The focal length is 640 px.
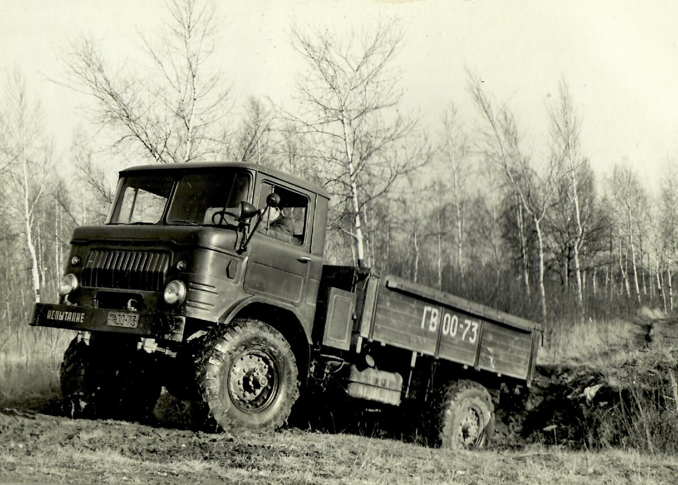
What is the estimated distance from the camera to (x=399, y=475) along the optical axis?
5117mm

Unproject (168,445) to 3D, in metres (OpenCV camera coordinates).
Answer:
(-1.38, 1.64, 5.18)

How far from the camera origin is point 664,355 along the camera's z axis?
36.6 feet

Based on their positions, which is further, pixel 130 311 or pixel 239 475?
pixel 130 311

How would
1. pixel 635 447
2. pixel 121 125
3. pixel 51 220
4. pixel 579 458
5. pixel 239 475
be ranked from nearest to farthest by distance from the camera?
pixel 239 475 → pixel 579 458 → pixel 635 447 → pixel 121 125 → pixel 51 220

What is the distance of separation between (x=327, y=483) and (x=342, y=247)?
67.6 ft

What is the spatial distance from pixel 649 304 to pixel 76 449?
19831 millimetres

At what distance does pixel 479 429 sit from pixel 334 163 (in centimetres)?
844

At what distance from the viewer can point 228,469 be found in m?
4.59

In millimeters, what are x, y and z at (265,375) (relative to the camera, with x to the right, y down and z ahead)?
(-690, 1240, 5984)

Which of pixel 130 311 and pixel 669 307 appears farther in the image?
pixel 669 307

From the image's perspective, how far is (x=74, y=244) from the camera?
20.5 ft

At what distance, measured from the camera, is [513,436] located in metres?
10.1

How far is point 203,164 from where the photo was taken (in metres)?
6.30

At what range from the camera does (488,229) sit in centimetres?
3678

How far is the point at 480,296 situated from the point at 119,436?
13.3 metres

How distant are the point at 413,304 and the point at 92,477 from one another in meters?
4.03

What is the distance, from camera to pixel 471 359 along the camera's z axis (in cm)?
790

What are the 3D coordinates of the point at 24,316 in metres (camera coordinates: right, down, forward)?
(-8.16, 1.91, 16.58)

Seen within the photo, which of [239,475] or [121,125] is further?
[121,125]

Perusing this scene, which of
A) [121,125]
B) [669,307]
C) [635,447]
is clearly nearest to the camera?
[635,447]

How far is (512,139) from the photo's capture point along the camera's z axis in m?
21.1

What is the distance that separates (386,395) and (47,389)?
4897 millimetres
